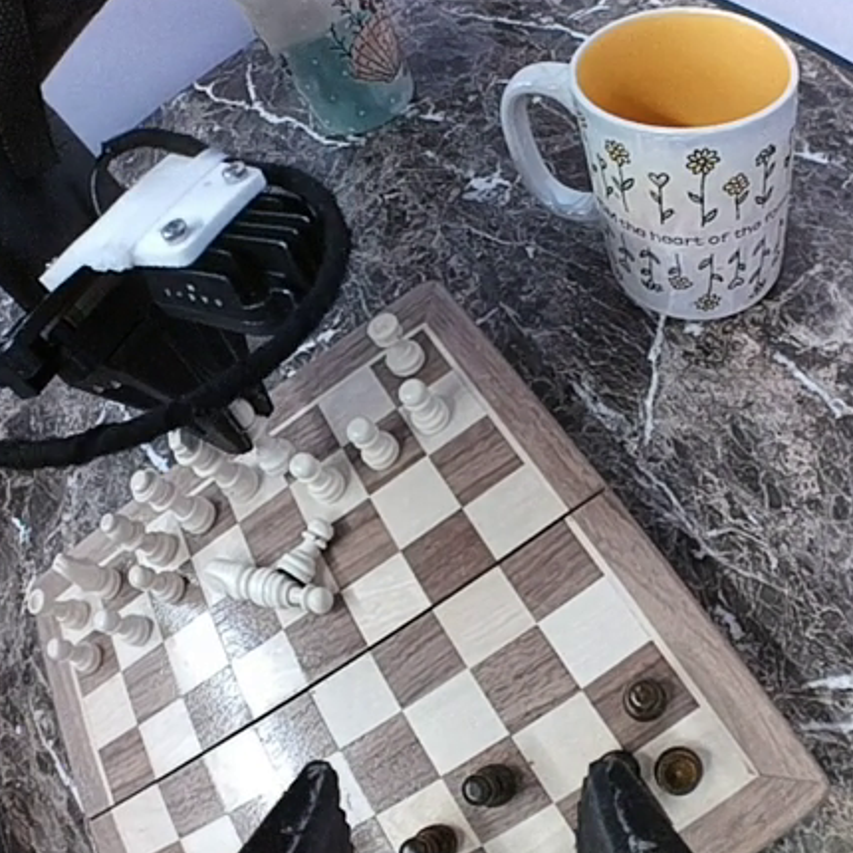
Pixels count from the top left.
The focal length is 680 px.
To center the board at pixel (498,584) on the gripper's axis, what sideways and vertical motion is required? Aligning the claw with the board at pixel (498,584) in the end effector's frame takes 1.4 cm to the right and 6.9 cm down.
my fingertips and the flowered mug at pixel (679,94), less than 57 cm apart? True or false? true
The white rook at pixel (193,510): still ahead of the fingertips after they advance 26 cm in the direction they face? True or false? false
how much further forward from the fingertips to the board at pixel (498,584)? Counting only the direction the gripper points, the board is ahead of the jaw tips by 14.6 cm.
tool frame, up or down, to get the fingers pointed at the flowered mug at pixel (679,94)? To aim directly at the flowered mug at pixel (679,94), the end effector must shift, in its own frame, up.
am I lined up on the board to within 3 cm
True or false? false
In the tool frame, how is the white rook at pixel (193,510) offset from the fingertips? The hand-frame displacement from the fingertips to the white rook at pixel (193,510) is 12.5 cm to the left, 6.8 cm down and 19.5 cm forward.
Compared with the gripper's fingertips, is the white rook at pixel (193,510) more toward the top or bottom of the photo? The white rook at pixel (193,510) is nearer the top of the photo than the gripper's fingertips.
